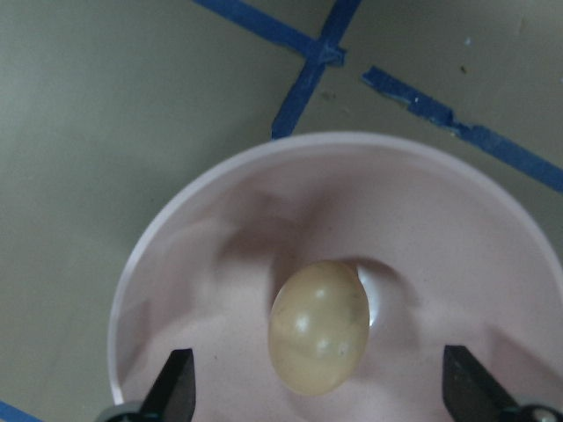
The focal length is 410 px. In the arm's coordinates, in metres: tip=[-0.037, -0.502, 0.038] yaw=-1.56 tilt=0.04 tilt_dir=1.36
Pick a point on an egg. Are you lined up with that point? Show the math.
Egg: pixel (319, 316)
Where the gripper would land: (315, 355)
Gap right in the picture: about 0.002 m
Gap up in the picture: about 0.015 m
Picture right, in the arm's axes = (cos(yaw), sin(yaw)) = (cos(-1.56), sin(-1.56)) = (0.011, -1.000)
Picture up, in the arm's axes = (-sin(yaw), cos(yaw)) = (1.000, 0.011)
Move = gap right * picture right + gap up * picture up = 0.002 * (0.011, -1.000) + 0.015 * (1.000, 0.011) = (0.015, -0.002) m
Goal = tip + move = (-0.037, -0.502) + (0.015, -0.002) = (-0.022, -0.504) m
Length of the move = sqrt(0.015^2 + (-0.002)^2) = 0.015 m
Lined up (within 0.02 m)? 0.015 < 0.02, so yes
